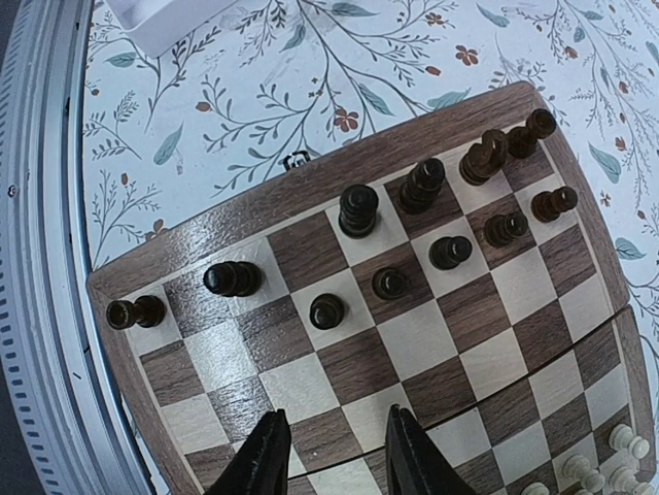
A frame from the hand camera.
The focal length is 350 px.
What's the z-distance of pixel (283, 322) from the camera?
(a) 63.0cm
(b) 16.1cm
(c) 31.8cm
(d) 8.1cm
(b)
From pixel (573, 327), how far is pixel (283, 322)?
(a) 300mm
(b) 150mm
(b)
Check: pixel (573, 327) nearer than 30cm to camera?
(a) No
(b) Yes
(b)
